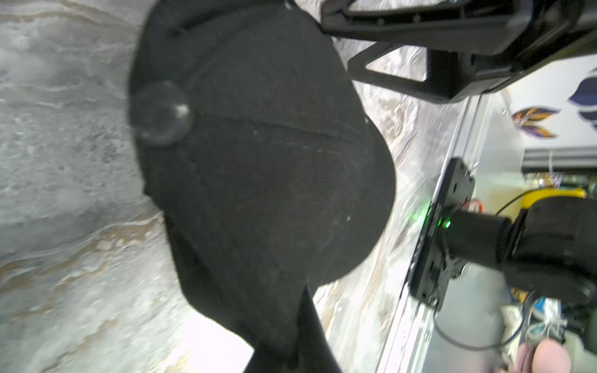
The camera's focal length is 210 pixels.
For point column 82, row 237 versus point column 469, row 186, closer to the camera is point column 82, row 237.
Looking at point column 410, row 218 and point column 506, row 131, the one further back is point column 506, row 131.
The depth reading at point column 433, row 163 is 28 centimeters.
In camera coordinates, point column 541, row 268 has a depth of 21 centimeters.
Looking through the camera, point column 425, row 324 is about 28 centimeters away.
